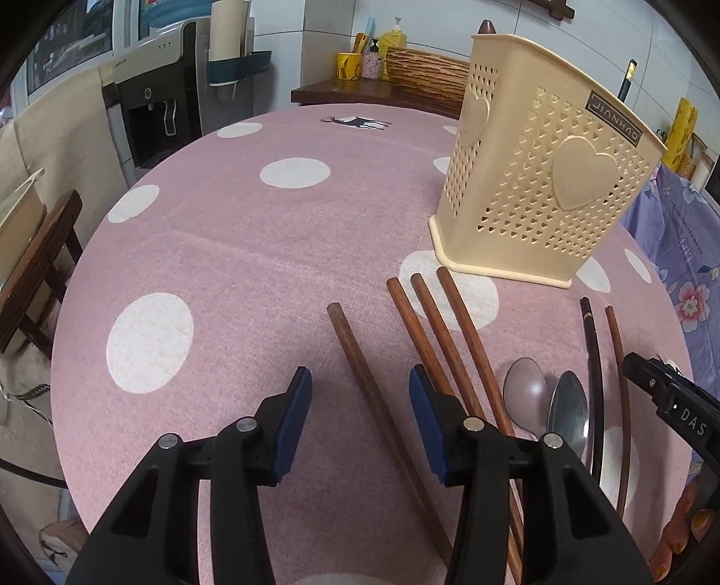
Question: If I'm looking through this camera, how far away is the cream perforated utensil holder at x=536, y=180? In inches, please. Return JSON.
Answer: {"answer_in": 4.7}

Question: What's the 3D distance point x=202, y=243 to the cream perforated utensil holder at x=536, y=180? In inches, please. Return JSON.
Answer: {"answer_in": 8.8}

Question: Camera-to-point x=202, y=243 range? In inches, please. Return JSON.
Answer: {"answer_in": 6.9}

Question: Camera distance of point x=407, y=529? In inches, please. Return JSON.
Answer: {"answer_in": 3.5}

